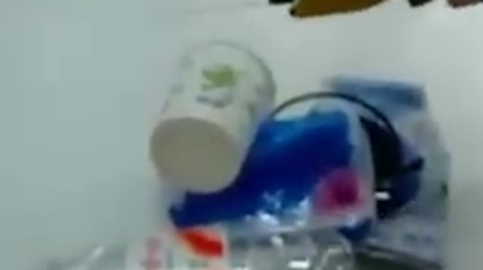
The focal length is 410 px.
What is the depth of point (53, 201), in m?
0.275
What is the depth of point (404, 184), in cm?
28.5
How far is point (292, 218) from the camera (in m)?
0.245
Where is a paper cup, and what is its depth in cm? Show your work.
Location: (207, 112)
Endpoints: (164, 98), (249, 140)
Apparent span = √((249 - 164)² + (140 - 98)²) = 95 px
True span ≈ 5.4 cm
Depth = focal length × true span / apparent span = 410 × 5.4 / 95 = 23.3 cm
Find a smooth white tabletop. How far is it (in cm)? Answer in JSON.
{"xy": [4, 83], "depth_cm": 39.7}
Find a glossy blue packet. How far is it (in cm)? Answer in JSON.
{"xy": [294, 168], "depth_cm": 25.2}
